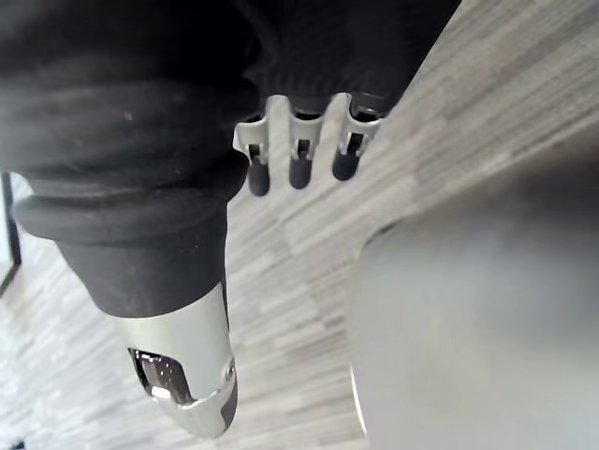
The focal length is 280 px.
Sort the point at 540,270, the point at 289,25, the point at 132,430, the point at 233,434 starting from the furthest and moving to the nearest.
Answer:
the point at 132,430 → the point at 233,434 → the point at 540,270 → the point at 289,25

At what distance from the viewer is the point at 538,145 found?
44.7cm

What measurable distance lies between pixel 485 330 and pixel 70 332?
1.70m

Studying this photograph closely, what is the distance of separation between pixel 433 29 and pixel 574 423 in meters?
0.13

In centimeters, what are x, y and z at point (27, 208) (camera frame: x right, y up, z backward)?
(-3.8, 0.4, -4.1)

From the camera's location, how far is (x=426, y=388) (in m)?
0.13

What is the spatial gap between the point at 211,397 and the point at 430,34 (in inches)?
4.52

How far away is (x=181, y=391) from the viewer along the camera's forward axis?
0.195ft

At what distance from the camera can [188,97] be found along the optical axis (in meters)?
0.04

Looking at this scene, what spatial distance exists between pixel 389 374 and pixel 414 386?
0.01 m

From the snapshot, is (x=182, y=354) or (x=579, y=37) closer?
(x=182, y=354)

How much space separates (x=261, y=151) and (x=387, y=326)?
0.370ft

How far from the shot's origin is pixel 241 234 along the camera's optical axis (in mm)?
787

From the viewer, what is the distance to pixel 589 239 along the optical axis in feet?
0.40

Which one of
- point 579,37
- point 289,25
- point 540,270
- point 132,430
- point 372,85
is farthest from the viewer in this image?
point 132,430

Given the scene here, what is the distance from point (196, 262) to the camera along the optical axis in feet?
0.17

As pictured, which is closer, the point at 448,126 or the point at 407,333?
the point at 407,333

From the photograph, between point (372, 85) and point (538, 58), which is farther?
point (538, 58)

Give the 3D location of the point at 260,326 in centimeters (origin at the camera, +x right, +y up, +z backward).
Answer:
(-7.7, -23.3, -73.3)

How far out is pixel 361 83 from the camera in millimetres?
80

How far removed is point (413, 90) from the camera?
0.56 m

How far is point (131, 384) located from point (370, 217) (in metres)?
1.03

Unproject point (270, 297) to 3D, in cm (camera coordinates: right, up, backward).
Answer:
(-4.9, -15.6, -72.1)
